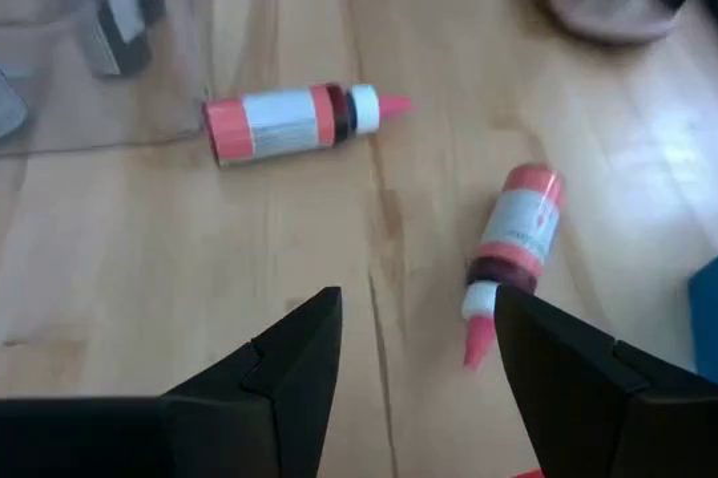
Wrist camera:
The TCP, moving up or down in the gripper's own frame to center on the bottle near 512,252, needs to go 2.8 cm down.
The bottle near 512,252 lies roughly 11.9 cm from the fingertips.
